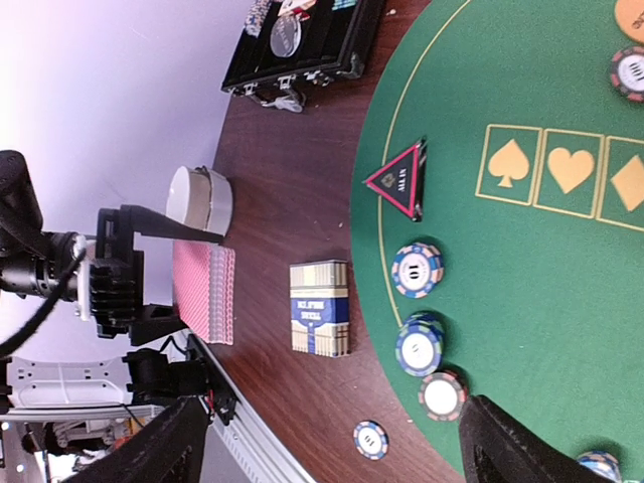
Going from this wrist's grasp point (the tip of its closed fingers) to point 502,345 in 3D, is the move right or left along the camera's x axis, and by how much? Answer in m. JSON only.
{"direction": "right", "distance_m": 0.119}

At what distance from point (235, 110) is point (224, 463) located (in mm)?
621

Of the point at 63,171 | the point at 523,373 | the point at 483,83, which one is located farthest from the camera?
the point at 63,171

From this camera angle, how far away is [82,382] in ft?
1.218

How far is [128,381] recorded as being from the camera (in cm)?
42.0

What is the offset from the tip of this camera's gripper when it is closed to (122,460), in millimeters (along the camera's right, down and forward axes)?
(-48, -5, -36)

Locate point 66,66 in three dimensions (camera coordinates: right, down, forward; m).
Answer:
(-0.443, -0.293, 0.412)

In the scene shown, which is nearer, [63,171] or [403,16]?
[403,16]

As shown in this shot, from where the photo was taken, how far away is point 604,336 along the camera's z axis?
15.5cm

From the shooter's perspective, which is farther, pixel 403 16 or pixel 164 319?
pixel 403 16

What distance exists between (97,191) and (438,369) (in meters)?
0.613

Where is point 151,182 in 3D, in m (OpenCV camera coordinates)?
(-0.336, -0.108, 0.590)

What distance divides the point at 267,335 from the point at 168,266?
1.118 ft

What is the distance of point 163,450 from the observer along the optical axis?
0.069m

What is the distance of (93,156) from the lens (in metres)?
0.502

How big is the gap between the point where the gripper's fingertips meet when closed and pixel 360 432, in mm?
237

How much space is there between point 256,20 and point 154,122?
26.3 cm

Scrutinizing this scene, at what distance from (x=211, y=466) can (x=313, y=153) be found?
1.947 ft

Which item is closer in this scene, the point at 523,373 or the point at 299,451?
the point at 523,373

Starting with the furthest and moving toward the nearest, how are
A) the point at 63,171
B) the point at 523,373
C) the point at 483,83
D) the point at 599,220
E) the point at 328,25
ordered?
the point at 63,171
the point at 328,25
the point at 483,83
the point at 523,373
the point at 599,220

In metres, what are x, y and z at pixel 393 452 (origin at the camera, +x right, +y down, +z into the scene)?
(0.060, 0.192, 0.262)

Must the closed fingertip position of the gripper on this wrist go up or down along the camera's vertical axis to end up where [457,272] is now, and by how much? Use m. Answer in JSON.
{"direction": "up", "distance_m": 0.030}

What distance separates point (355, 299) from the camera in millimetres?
317

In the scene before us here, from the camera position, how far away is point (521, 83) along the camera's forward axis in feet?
0.674

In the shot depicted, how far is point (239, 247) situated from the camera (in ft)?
1.615

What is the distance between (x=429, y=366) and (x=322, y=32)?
365 millimetres

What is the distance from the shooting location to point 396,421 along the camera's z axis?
0.265 metres
